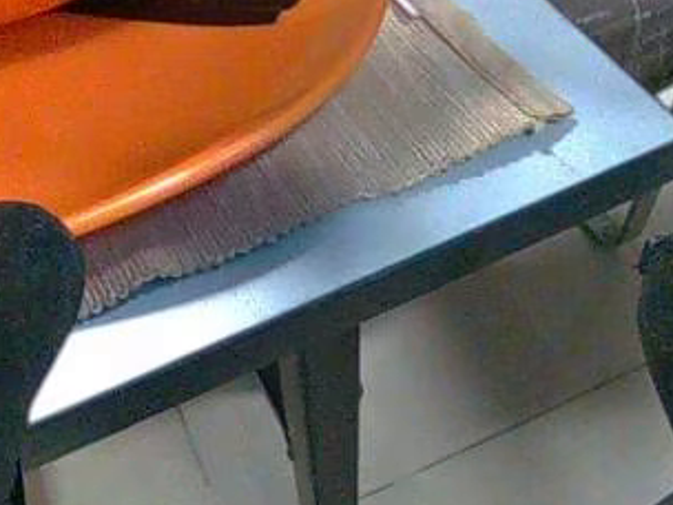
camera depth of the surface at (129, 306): 17 cm
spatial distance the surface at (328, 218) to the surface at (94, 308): 5 cm
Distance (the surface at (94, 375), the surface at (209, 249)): 3 cm
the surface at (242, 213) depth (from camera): 18 cm
